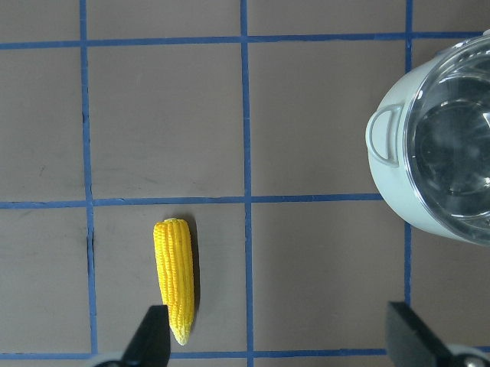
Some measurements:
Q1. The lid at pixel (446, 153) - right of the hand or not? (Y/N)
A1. Y

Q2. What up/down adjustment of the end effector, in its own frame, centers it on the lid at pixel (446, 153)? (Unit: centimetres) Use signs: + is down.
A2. -7

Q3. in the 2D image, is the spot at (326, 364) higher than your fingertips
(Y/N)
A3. N

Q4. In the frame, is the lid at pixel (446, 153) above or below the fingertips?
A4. above

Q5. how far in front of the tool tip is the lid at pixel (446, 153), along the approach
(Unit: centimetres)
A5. 34

